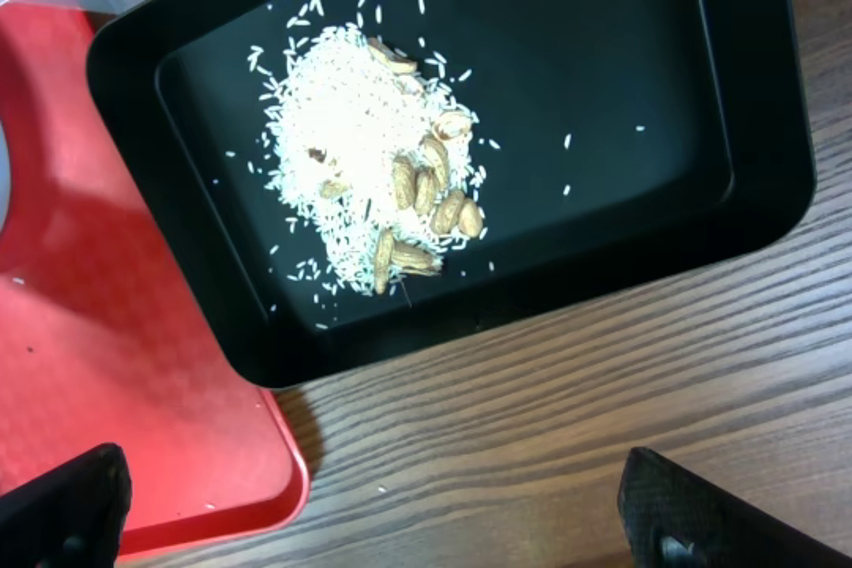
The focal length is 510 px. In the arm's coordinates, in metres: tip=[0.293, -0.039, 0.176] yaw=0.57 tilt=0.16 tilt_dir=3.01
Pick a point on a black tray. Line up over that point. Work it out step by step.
Black tray: at (691, 188)
Spot straight below the gripper: (419, 238)
Gap right in the image ≈ 0.128 m
Gap up in the image ≈ 0.029 m
Image right, in the arm's axes = (cos(yaw), sin(yaw)) = (cos(0.57), sin(0.57)) = (0.842, 0.540)
Image up, in the arm's axes = (-sin(yaw), cos(yaw)) = (-0.540, 0.842)
Move = gap right · image right + gap up · image up = 0.128 · (0.842, 0.540) + 0.029 · (-0.540, 0.842) = (0.092, 0.094) m
Target = tip + move = (0.293, -0.039) + (0.092, 0.094) = (0.385, 0.055) m
Distance to move = √(0.092² + 0.094²) = 0.132 m
Lined up to begin with (within 0.02 m)? 0.132 ≥ 0.02, so no
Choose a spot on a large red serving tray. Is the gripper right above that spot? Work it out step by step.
Large red serving tray: at (82, 363)
Spot straight below the gripper: (419, 238)
Gap right in the image ≈ -0.216 m
Gap up in the image ≈ -0.093 m
Image right, in the arm's axes = (cos(yaw), sin(yaw)) = (cos(0.57), sin(0.57)) = (0.842, 0.540)
Image up, in the arm's axes = (-sin(yaw), cos(yaw)) = (-0.540, 0.842)
Move = gap right · image right + gap up · image up = -0.216 · (0.842, 0.540) + (-0.093) · (-0.540, 0.842) = (-0.132, -0.195) m
Target = tip + move = (0.293, -0.039) + (-0.132, -0.195) = (0.161, -0.234) m
Distance to move = √((-0.132)² + (-0.195)²) = 0.235 m
Lined up (within 0.02 m)? 0.235 ≥ 0.02, so no
